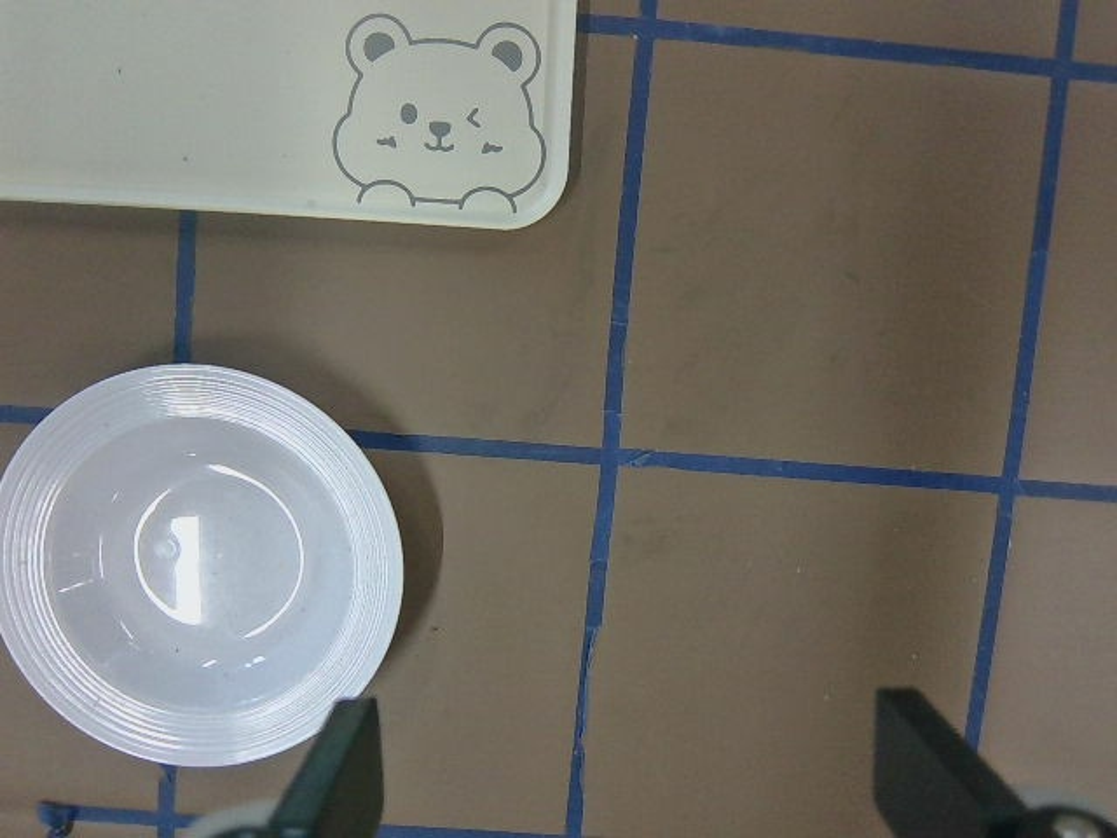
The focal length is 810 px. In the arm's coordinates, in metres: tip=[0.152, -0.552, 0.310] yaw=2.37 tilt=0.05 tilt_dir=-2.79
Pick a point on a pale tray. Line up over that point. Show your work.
Pale tray: pixel (212, 107)
Spot straight below the gripper: (572, 495)
Offset right in the picture: about -0.194 m
Offset up in the picture: about 0.220 m
Picture right, in the arm's axes = (cos(yaw), sin(yaw)) = (cos(2.37), sin(2.37)) = (-0.717, 0.697)
Picture up, in the arm's axes = (-sin(yaw), cos(yaw)) = (-0.697, -0.717)
Move = offset right * picture right + offset up * picture up = -0.194 * (-0.717, 0.697) + 0.220 * (-0.697, -0.717) = (-0.014, -0.293) m
New position = tip + move = (0.152, -0.552) + (-0.014, -0.293) = (0.138, -0.845) m
Length of the move = sqrt((-0.014)^2 + (-0.293)^2) = 0.293 m
Lined up to begin with (within 0.02 m)? 0.293 >= 0.02, so no
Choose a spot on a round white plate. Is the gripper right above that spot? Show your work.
Round white plate: pixel (184, 563)
Spot straight below the gripper: (572, 495)
Offset right in the picture: about -0.225 m
Offset up in the picture: about -0.034 m
Picture right, in the arm's axes = (cos(yaw), sin(yaw)) = (cos(2.37), sin(2.37)) = (-0.717, 0.697)
Picture up, in the arm's axes = (-sin(yaw), cos(yaw)) = (-0.697, -0.717)
Move = offset right * picture right + offset up * picture up = -0.225 * (-0.717, 0.697) + (-0.034) * (-0.697, -0.717) = (0.185, -0.132) m
New position = tip + move = (0.152, -0.552) + (0.185, -0.132) = (0.337, -0.684) m
Length of the move = sqrt(0.185^2 + (-0.132)^2) = 0.227 m
Lined up (within 0.02 m)? 0.227 >= 0.02, so no
